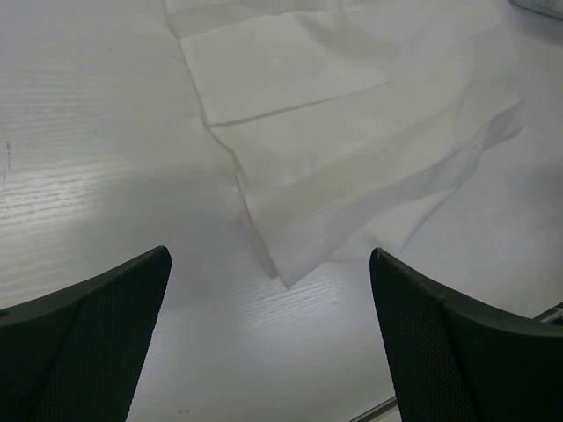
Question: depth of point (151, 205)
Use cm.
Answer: It's roughly 25.7 centimetres from the lens.

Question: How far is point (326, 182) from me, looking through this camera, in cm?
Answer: Roughly 30.0 centimetres.

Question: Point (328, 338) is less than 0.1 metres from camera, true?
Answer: No.

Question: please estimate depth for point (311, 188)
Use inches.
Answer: 11.9 inches or so.

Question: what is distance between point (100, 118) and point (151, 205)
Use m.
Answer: Just about 0.070 metres.

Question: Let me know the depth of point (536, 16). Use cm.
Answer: 46.2 centimetres.

